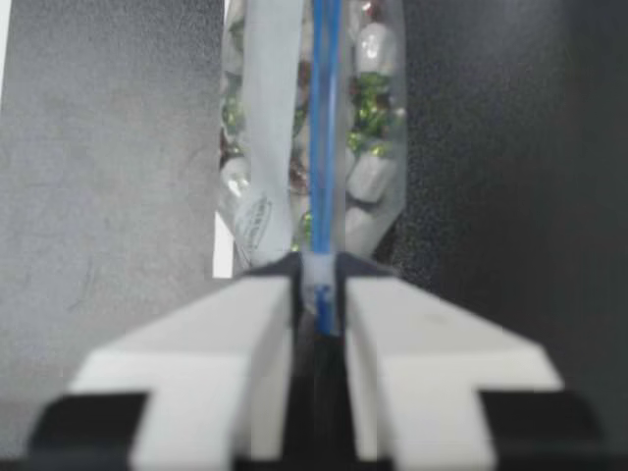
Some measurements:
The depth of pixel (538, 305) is 29 cm.
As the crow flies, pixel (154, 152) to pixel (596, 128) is 21 cm.
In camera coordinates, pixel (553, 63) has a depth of 31 cm.
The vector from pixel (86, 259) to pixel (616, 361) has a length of 25 cm.
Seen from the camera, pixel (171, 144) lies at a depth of 28 cm.
